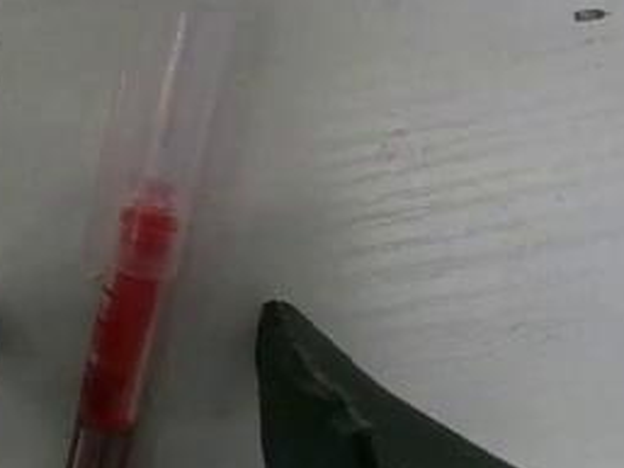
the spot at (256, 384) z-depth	6 in.
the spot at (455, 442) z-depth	4 in.
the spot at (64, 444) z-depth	6 in.
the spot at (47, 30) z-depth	5 in.
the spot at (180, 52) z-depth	5 in.
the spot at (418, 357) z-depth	6 in.
